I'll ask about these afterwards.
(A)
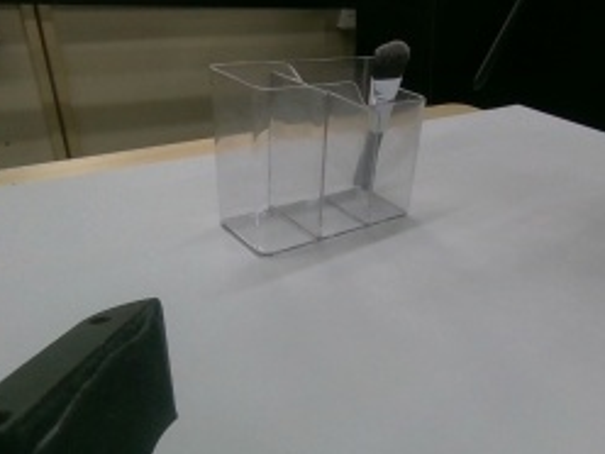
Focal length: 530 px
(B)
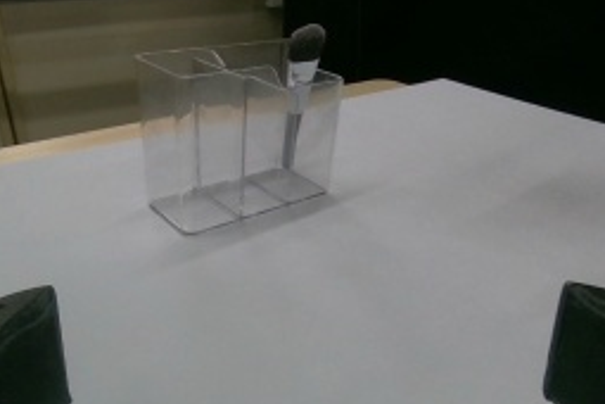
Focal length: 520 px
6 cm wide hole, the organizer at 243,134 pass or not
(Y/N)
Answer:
N
